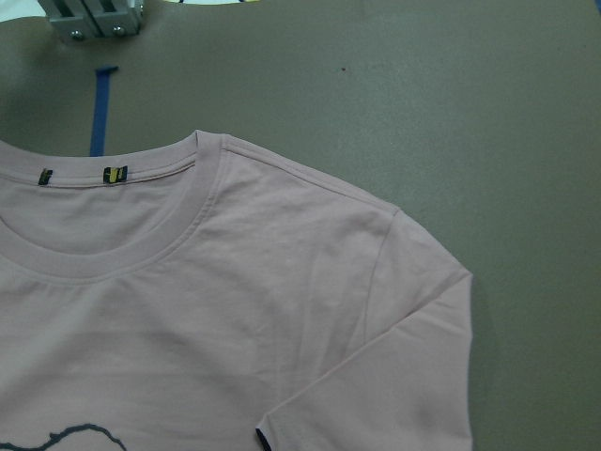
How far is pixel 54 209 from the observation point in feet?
0.98

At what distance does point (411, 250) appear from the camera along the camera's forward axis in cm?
28.2

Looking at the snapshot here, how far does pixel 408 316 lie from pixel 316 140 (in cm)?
13.7

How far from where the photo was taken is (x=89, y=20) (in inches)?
12.94

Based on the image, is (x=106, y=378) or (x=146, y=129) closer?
(x=106, y=378)

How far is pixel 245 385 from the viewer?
256 millimetres

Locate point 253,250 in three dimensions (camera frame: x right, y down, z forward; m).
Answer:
(-0.032, 0.017, 0.285)

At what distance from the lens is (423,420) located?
24.7 centimetres

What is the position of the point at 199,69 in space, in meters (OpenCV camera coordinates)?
(-0.079, -0.120, 0.337)

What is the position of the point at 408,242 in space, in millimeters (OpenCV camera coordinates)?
(69, 12, 284)

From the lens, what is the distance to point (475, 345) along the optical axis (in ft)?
0.86

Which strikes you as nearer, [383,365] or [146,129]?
[383,365]

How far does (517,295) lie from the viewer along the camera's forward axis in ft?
0.89

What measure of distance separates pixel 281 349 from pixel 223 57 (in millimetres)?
226

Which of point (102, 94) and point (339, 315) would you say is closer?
point (339, 315)

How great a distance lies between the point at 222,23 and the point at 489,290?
0.29 meters

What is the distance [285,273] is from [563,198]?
0.638 feet

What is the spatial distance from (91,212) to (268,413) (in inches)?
6.96

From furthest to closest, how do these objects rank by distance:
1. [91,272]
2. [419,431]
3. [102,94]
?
[102,94], [91,272], [419,431]

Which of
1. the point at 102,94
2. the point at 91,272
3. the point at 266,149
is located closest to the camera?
the point at 91,272

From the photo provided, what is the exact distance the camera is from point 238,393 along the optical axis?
25.5 cm

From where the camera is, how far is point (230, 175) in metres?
0.30

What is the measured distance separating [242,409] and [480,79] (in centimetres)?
28.5
